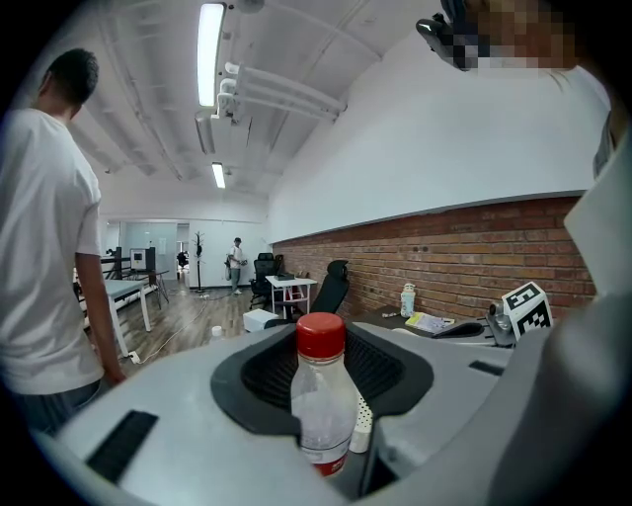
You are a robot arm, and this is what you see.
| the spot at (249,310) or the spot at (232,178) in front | The spot at (249,310) |
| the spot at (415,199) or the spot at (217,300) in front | The spot at (415,199) |
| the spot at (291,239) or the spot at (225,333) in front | The spot at (225,333) |
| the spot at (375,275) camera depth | 123 centimetres |
